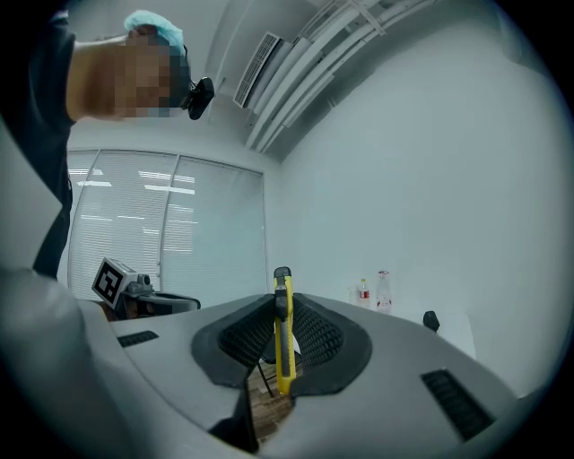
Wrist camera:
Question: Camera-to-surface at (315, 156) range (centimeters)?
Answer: The camera is 141 cm from the surface at (315, 156).

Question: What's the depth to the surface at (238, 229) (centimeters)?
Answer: That's 152 cm.

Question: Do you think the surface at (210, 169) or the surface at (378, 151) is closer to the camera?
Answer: The surface at (378, 151) is nearer the lens.

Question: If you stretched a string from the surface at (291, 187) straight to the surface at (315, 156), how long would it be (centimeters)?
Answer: Close to 50 cm.

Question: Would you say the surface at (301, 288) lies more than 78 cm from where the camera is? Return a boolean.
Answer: True

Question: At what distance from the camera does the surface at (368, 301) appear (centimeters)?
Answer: Its depth is about 77 cm.

